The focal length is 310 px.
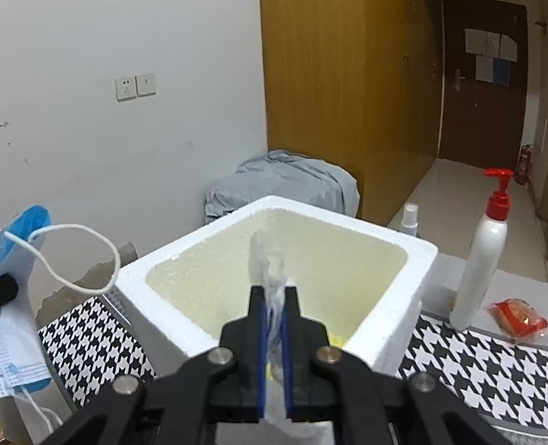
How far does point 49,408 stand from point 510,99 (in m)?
4.042

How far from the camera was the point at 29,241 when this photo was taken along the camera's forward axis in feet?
0.419

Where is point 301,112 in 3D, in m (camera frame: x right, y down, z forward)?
(0.144, -0.560, 1.506)

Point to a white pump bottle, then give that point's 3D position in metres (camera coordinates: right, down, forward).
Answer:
[480, 260], at (0.223, 0.042, 0.277)

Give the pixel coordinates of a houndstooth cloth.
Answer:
(523,371)

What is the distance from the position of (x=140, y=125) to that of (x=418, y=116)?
203.1 cm

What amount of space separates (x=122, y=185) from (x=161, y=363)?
1060mm

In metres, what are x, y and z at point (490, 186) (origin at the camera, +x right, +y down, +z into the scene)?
(2.244, -0.355, 2.598)

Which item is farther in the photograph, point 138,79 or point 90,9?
point 138,79

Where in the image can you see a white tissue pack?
[268, 275]

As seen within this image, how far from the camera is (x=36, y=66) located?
0.676 metres

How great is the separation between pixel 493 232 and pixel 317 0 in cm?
138.2

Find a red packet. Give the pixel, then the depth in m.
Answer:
(517,315), 0.294 m

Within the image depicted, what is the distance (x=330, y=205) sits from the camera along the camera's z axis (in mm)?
1348

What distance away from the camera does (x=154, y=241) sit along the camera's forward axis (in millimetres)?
1288

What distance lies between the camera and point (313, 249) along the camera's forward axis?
0.903 feet

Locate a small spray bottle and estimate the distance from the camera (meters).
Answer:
(409, 220), 0.354 meters

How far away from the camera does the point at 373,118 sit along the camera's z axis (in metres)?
1.396

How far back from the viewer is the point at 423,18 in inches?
73.59

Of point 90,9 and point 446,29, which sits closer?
point 90,9

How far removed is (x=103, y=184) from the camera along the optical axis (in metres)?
1.028

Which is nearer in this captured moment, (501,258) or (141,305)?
(141,305)
